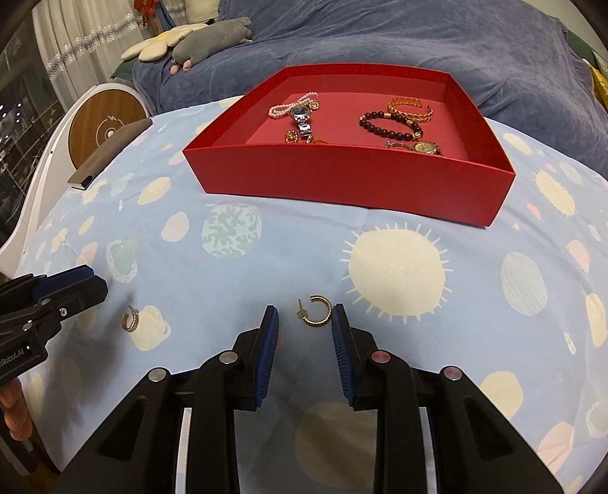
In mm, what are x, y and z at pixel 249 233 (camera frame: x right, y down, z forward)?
(-38, -10, 167)

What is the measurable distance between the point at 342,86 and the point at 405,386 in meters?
0.361

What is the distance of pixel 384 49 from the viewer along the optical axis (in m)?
0.524

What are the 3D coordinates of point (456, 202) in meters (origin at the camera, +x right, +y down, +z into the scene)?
(0.098, -0.029, 0.132)

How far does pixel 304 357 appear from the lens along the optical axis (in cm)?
11.5

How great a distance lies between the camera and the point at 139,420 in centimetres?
4.6

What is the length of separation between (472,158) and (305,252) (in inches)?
6.88

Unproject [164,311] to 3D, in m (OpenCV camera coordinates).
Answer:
(-0.095, 0.044, 0.142)

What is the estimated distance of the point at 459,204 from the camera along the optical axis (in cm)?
13.2

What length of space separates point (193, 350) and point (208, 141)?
175mm

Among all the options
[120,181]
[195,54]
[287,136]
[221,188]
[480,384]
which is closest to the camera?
[480,384]

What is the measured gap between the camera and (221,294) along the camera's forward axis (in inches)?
5.67

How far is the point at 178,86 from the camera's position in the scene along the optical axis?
79.6cm

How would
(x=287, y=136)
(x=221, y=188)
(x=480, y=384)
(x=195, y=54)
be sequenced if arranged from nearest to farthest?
(x=480, y=384) → (x=221, y=188) → (x=287, y=136) → (x=195, y=54)

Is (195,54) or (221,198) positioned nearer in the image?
(221,198)

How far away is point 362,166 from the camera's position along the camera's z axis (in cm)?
13.7

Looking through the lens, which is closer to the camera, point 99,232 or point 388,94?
point 99,232

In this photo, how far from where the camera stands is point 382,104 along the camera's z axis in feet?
0.862

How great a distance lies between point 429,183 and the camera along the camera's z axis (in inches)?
5.10

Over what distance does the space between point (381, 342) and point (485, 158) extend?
0.159 metres

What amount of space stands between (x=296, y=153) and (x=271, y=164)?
2.2cm

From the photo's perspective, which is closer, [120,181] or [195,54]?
[120,181]
